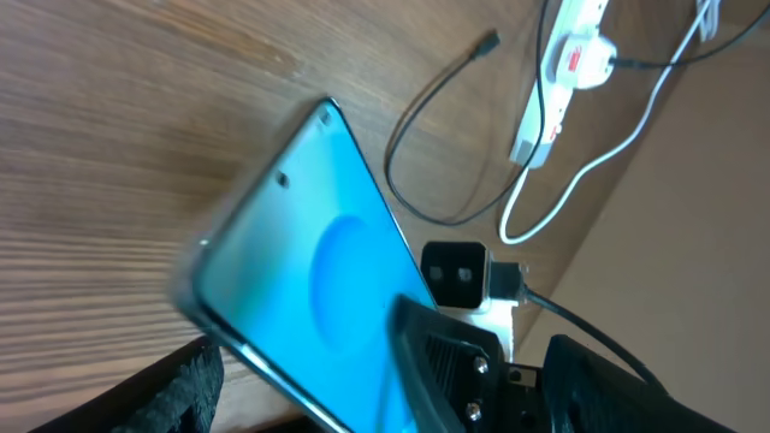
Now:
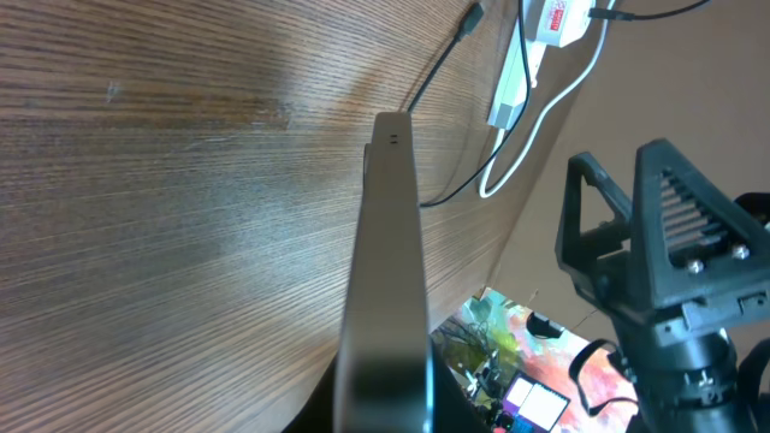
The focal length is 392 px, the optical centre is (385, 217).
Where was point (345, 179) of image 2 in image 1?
hidden
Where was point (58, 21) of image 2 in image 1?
out of view
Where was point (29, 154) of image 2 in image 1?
[87, 22]
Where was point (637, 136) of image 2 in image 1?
[686, 219]
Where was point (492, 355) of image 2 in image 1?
out of view
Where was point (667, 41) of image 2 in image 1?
[720, 128]
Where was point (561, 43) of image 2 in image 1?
[579, 85]
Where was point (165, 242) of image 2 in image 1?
[172, 141]
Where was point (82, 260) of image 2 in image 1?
[103, 126]
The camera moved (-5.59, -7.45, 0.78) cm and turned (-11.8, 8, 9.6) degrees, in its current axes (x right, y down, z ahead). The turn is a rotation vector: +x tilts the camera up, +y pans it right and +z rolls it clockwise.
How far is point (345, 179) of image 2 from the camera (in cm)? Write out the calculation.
Same point in image 1: hidden, so can't triangulate
Depth ≈ 27.9 cm
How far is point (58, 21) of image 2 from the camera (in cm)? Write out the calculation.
Same point in image 1: out of view, so can't triangulate
Depth ≈ 11.9 cm
